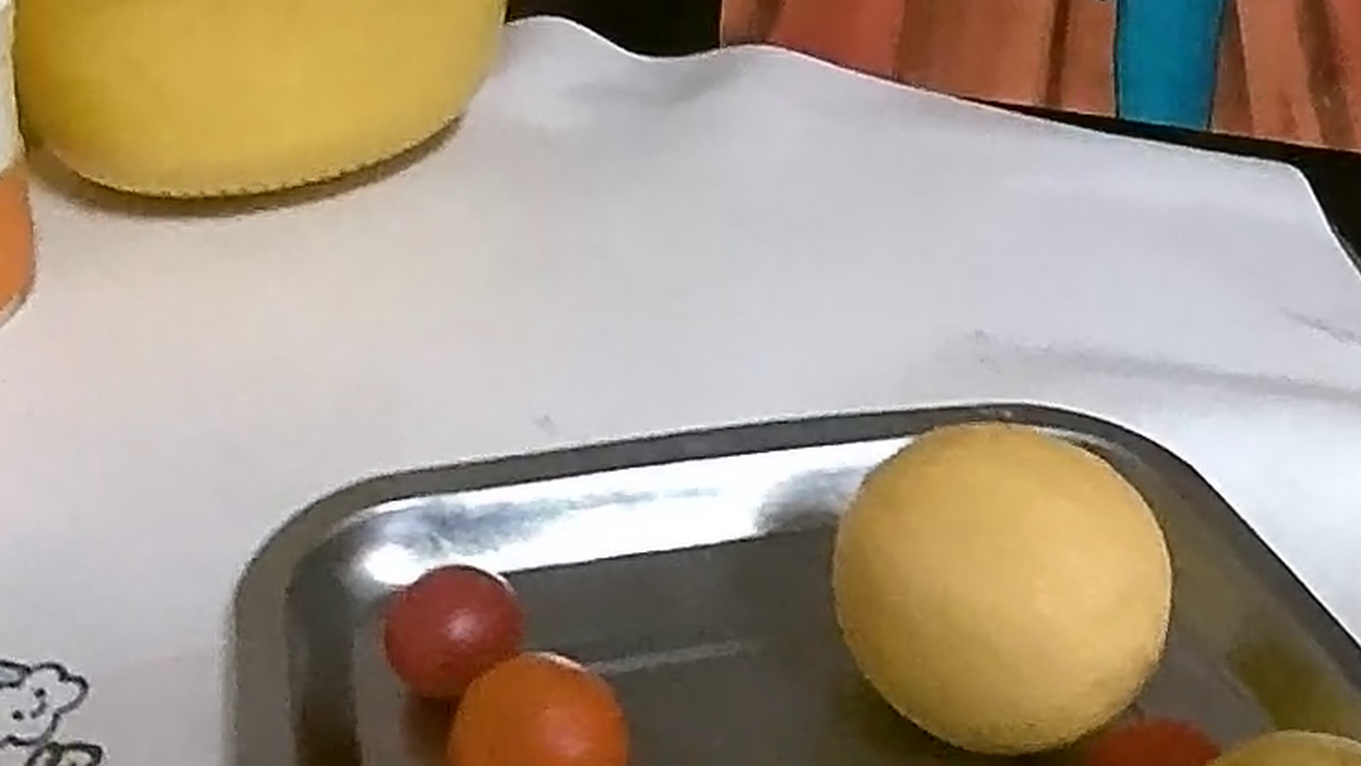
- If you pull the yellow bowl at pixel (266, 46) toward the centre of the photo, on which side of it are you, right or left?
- Right
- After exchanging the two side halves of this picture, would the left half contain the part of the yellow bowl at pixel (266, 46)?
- No
